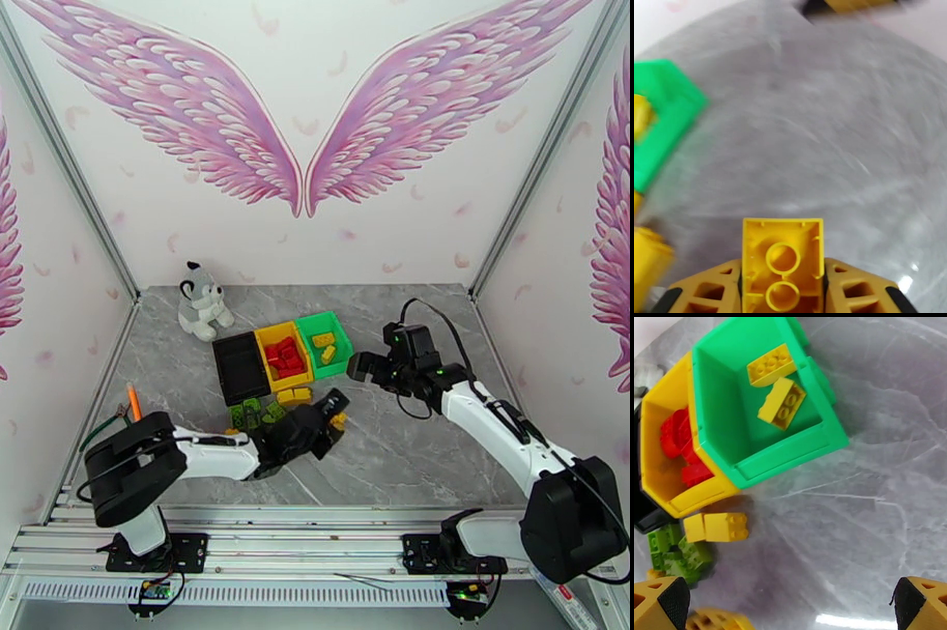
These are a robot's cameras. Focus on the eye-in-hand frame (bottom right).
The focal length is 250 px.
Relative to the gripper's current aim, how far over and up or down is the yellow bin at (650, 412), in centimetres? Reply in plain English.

Slide 20.3 cm to the left and 2.5 cm up.

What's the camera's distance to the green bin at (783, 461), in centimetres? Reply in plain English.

Maybe 22.2 cm.

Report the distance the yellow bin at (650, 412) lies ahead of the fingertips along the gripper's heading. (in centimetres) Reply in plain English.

Around 25.2 cm to go.

